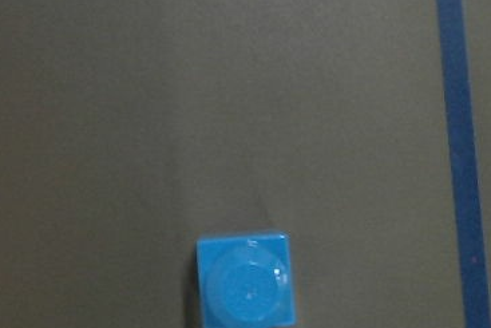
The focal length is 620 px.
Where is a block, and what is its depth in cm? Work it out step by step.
Position in the image: (244, 269)
Edges: (200, 287), (292, 280)
Size in pixels = sqrt((292 - 200)^2 + (287 - 280)^2) = 92 px
Actual size: about 3.1 cm
Distance from the camera = focal length * actual size / size in pixels = 620 * 3.1 / 92 = 20.9 cm
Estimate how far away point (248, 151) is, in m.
0.244
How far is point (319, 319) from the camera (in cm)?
23.8
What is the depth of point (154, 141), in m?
0.246
